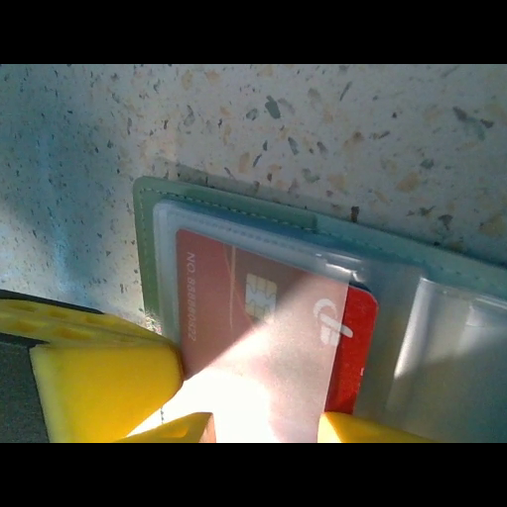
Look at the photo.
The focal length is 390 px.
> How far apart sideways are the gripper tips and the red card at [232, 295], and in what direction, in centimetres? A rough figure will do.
1 left
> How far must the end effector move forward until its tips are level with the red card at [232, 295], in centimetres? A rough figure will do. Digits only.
2
